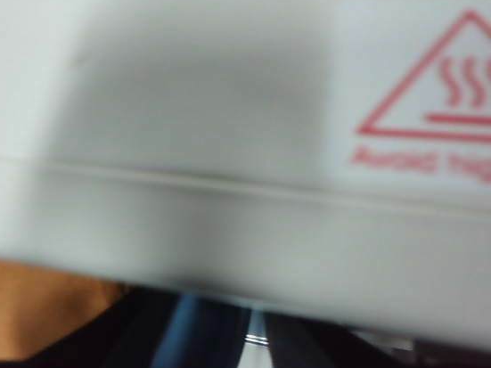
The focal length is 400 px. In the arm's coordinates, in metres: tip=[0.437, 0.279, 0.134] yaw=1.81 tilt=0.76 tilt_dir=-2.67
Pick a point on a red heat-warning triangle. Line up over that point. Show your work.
Red heat-warning triangle: pixel (446, 85)
Going straight down, the gripper lands at: (212, 285)
Offset right in the picture ≈ 0.056 m
Offset up in the picture ≈ 0.023 m
Picture right, in the arm's axes = (cos(yaw), sin(yaw)) = (cos(1.81), sin(1.81)) = (-0.237, 0.972)
Picture up, in the arm's axes = (-sin(yaw), cos(yaw)) = (-0.972, -0.237)
Move = offset right * picture right + offset up * picture up = 0.056 * (-0.237, 0.972) + 0.023 * (-0.972, -0.237) = (-0.036, 0.049) m
Target = tip + move = (0.437, 0.279) + (-0.036, 0.049) = (0.401, 0.328) m
Distance to move = sqrt((-0.036)^2 + 0.049^2) = 0.061 m
Lined up already (within 0.02 m)? 0.061 >= 0.02, so no
